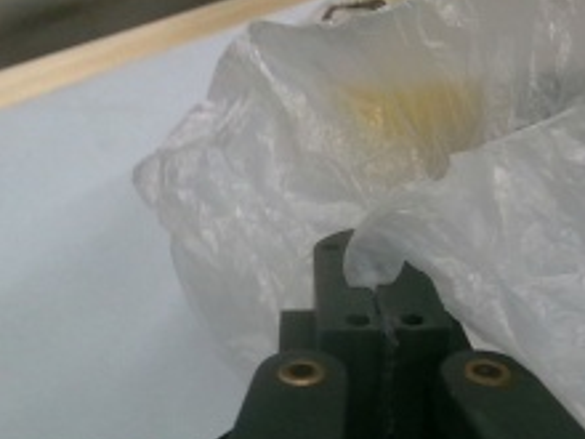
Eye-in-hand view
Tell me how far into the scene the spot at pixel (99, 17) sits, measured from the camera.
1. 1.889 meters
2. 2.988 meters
1

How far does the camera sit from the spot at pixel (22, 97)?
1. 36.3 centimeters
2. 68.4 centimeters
1

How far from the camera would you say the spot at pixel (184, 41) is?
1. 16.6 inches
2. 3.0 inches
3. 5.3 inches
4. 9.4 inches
1

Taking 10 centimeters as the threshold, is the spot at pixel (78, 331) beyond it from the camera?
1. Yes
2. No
1

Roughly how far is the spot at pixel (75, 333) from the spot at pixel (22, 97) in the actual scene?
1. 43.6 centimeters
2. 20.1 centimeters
2

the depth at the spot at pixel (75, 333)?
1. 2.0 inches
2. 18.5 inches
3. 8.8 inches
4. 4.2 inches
3

